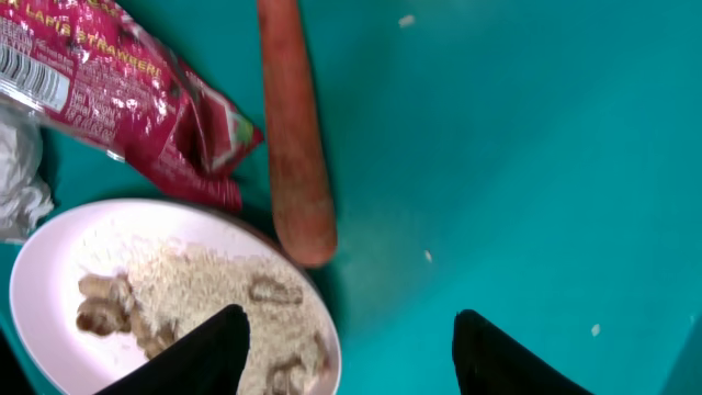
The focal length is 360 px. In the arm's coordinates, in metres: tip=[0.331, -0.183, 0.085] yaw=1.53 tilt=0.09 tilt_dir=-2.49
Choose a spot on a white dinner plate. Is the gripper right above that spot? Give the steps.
White dinner plate: at (83, 362)
Going straight down, the gripper lands at: (361, 199)
Gap right in the image ≈ -0.174 m
Gap up in the image ≈ -0.115 m
Image right, in the arm's axes = (cos(yaw), sin(yaw)) = (cos(1.53), sin(1.53)) = (0.041, 0.999)
Image up, in the arm's axes = (-sin(yaw), cos(yaw)) = (-0.999, 0.041)
Move = gap right × image right + gap up × image up = -0.174 × (0.041, 0.999) + (-0.115) × (-0.999, 0.041) = (0.108, -0.179) m
New position = tip + move = (0.331, -0.183) + (0.108, -0.179) = (0.439, -0.362) m
Distance to move = √(0.108² + (-0.179)²) = 0.209 m
Lined up (within 0.02 m)? 0.209 ≥ 0.02, so no
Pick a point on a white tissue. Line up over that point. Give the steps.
White tissue: at (25, 193)
Going straight down, the gripper lands at: (361, 199)
Gap right in the image ≈ -0.160 m
Gap up in the image ≈ 0.004 m
Image right, in the arm's axes = (cos(yaw), sin(yaw)) = (cos(1.53), sin(1.53)) = (0.041, 0.999)
Image up, in the arm's axes = (-sin(yaw), cos(yaw)) = (-0.999, 0.041)
Move = gap right × image right + gap up × image up = -0.160 × (0.041, 0.999) + 0.004 × (-0.999, 0.041) = (-0.011, -0.160) m
New position = tip + move = (0.331, -0.183) + (-0.011, -0.160) = (0.320, -0.343) m
Distance to move = √((-0.011)² + (-0.160)²) = 0.160 m
Lined up already (within 0.02 m)? 0.160 ≥ 0.02, so no
